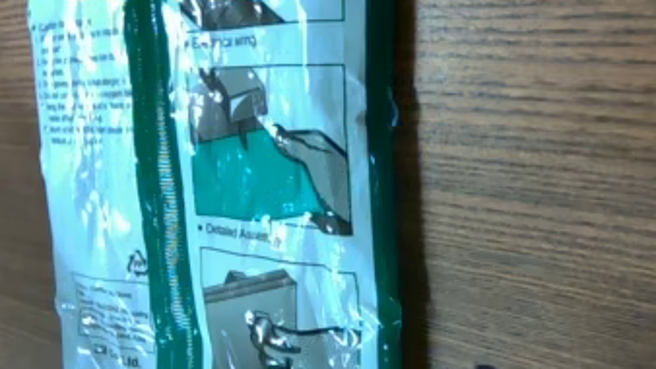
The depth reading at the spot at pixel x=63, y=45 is 0.195 m.
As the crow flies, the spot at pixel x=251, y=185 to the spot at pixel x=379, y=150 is 0.037 m.
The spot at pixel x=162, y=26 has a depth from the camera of 0.166 m.
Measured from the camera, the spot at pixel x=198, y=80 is 0.161 m away.
